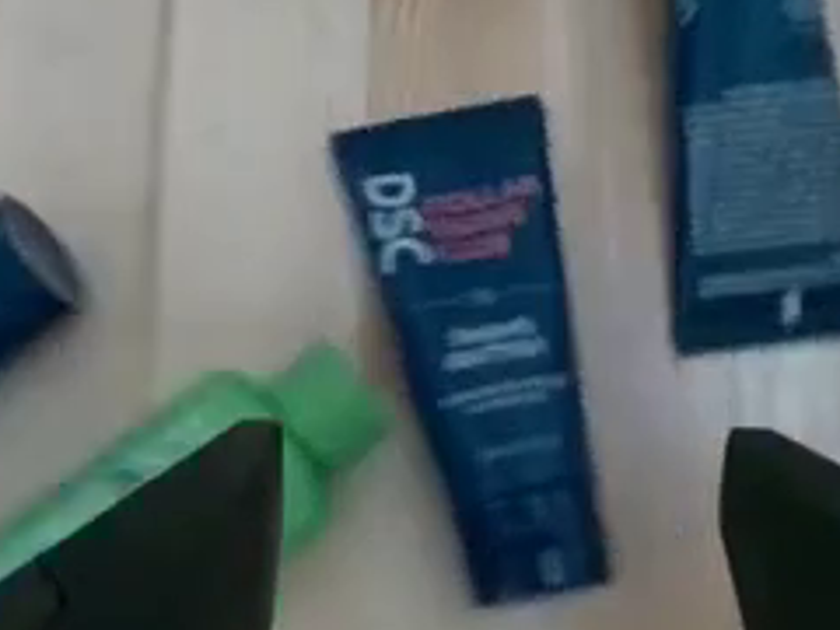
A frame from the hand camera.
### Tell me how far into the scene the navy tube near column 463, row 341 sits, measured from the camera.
220 mm.

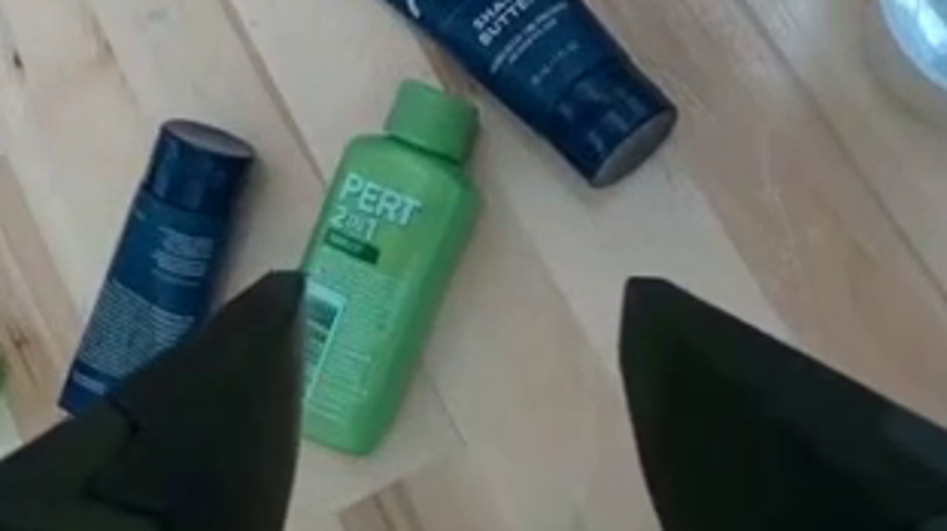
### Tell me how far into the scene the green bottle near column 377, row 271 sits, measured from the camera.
256 mm.

